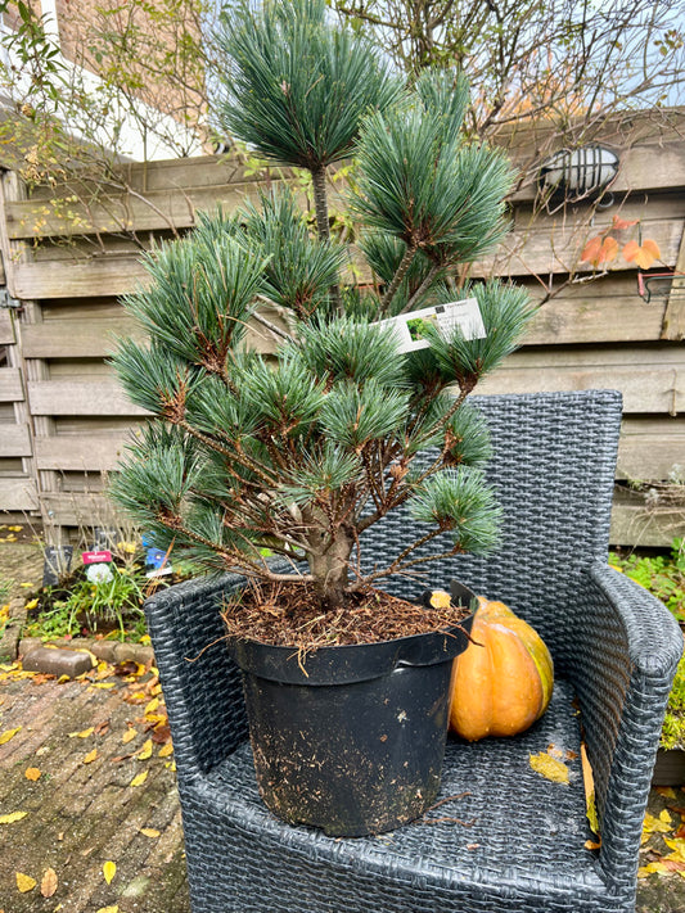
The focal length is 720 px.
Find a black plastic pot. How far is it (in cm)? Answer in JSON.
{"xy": [350, 730], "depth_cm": 84.9}
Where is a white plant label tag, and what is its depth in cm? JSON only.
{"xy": [440, 320], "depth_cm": 84.1}
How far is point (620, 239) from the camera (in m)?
2.039
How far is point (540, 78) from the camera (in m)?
2.031
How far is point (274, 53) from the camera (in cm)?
75.6
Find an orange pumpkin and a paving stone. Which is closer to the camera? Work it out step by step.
Orange pumpkin: at (500, 676), depth ≈ 106.8 cm
Paving stone: at (57, 661), depth ≈ 202.1 cm
Compare the depths: 106.8 < 202.1
Closer to the camera: orange pumpkin
